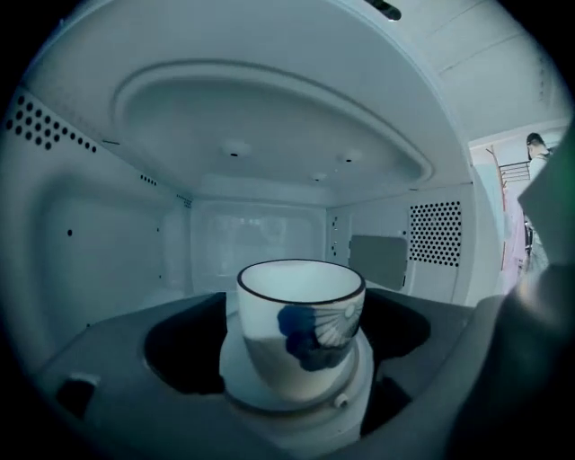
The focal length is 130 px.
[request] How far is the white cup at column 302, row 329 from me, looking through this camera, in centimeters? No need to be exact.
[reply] 7 cm.
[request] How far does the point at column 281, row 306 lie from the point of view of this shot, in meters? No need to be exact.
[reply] 0.07 m.
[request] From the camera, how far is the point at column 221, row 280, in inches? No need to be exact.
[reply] 11 in.
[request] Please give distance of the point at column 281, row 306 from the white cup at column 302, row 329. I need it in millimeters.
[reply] 20 mm.
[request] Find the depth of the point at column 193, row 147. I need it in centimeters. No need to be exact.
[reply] 10 cm.
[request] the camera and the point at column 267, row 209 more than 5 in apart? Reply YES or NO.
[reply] YES.
